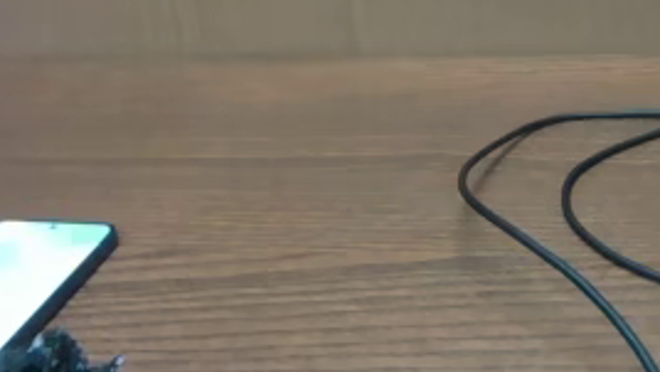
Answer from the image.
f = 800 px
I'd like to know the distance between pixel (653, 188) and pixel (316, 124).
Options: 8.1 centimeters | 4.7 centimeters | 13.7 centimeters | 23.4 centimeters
23.4 centimeters
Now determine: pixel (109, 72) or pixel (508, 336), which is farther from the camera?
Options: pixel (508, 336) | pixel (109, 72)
pixel (109, 72)
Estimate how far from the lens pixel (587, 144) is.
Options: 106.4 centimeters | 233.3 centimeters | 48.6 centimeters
48.6 centimeters
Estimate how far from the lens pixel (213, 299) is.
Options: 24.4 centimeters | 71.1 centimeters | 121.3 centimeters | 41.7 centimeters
41.7 centimeters
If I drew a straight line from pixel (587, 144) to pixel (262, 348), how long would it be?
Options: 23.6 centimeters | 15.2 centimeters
23.6 centimeters
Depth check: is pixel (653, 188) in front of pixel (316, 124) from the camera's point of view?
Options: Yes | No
Yes
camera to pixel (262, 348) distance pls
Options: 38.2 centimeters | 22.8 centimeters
38.2 centimeters
